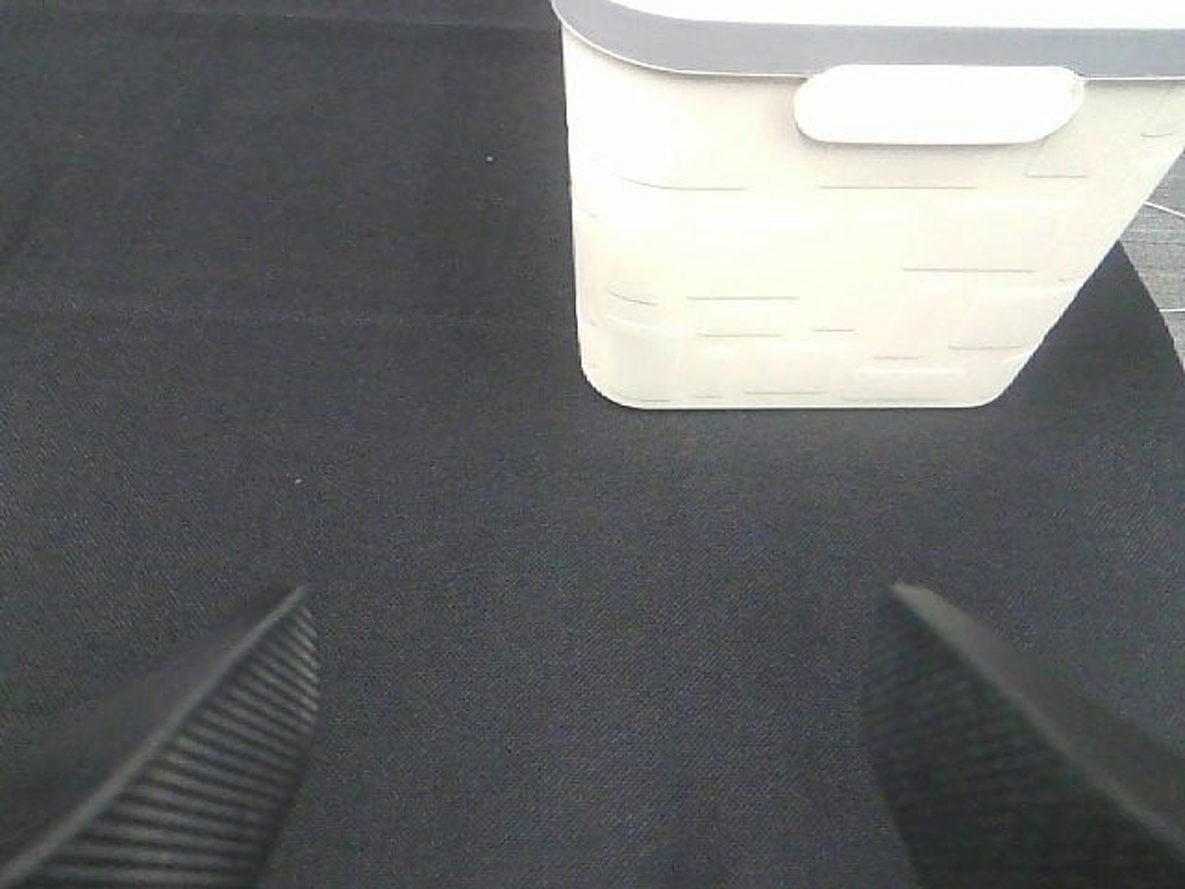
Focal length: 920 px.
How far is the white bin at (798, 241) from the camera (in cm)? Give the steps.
Real size ≈ 20.9 cm
Edge pixels: (573, 204), (1143, 204)
Size in the image = 1143 - 573 = 570 px
Distance from the camera = focal length * real size / size in the image = 920 * 20.9 / 570 = 33.7 cm
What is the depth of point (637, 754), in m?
0.36
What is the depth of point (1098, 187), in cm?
33.3
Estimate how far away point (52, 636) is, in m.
0.38
